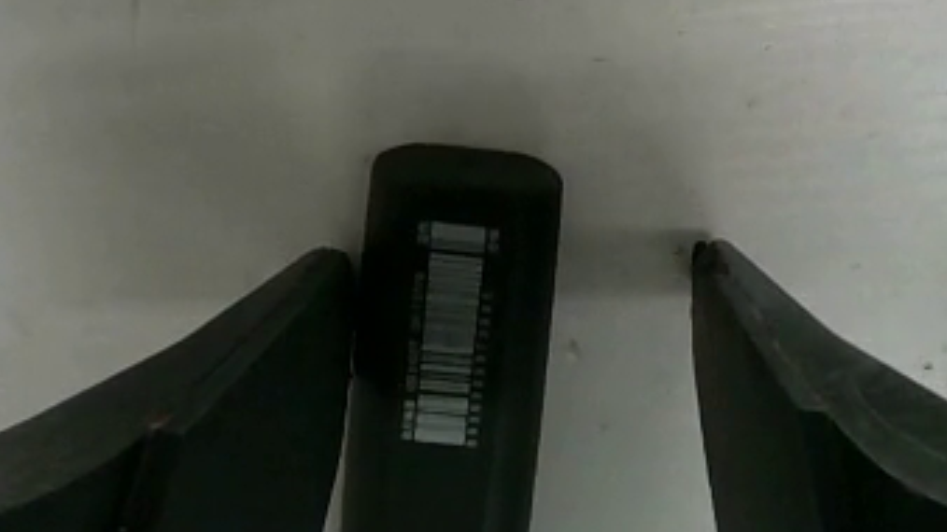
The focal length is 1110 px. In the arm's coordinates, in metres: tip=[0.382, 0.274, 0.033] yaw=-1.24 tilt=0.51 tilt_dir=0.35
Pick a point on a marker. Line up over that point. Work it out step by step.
Marker: at (463, 222)
Going straight down, the gripper lands at: (521, 268)
Offset right in the image: about -0.006 m
Offset up in the image: about 0.013 m
Image right, in the arm's axes = (cos(yaw), sin(yaw)) = (cos(-1.24), sin(-1.24)) = (0.325, -0.946)
Image up, in the arm's axes = (-sin(yaw), cos(yaw)) = (0.946, 0.325)
Move = offset right * image right + offset up * image up = -0.006 * (0.325, -0.946) + 0.013 * (0.946, 0.325) = (0.010, 0.010) m
Target = tip + move = (0.382, 0.274) + (0.010, 0.010) = (0.392, 0.284) m
Length of the move = sqrt(0.010^2 + 0.010^2) = 0.014 m
Already lined up (within 0.02 m)? 0.014 < 0.02, so yes
